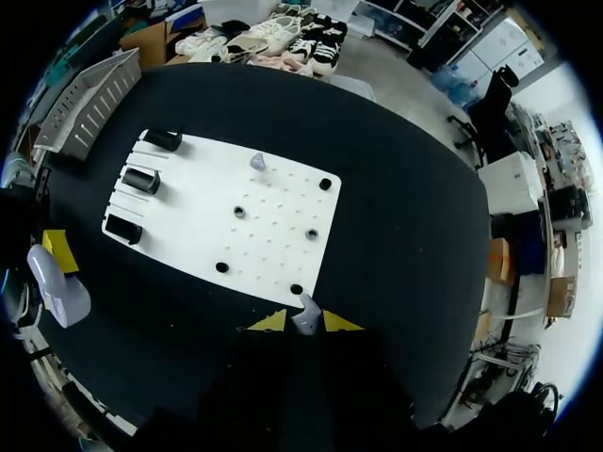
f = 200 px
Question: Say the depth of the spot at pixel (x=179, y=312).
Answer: 7.3 inches.

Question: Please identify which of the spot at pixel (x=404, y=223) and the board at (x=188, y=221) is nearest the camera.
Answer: The board at (x=188, y=221).

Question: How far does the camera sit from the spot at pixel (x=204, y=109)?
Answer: 8.6 inches.

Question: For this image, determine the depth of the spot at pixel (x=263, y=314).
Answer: 8.0 inches.

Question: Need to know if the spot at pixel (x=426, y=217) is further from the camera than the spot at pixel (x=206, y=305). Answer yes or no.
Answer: Yes.

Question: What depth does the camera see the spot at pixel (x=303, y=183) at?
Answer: 8.7 inches.

